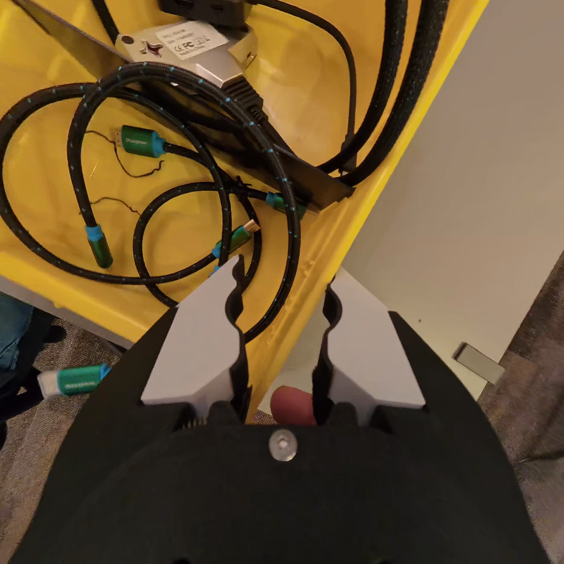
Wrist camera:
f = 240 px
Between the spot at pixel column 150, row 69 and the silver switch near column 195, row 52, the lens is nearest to the spot at pixel column 150, row 69.
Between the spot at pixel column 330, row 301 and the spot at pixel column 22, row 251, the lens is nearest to the spot at pixel column 330, row 301.
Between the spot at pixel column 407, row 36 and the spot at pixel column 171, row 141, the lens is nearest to the spot at pixel column 407, row 36.
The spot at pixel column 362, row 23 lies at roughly 7 inches from the camera.
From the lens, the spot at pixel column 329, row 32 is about 7 inches away.
